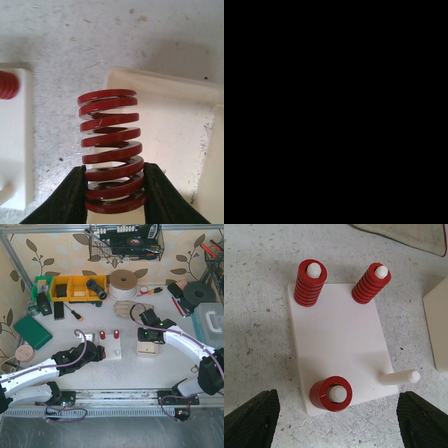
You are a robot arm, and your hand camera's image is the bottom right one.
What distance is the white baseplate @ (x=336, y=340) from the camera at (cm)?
About 22.8 centimeters

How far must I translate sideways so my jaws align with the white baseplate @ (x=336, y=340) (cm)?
0.6 centimeters left

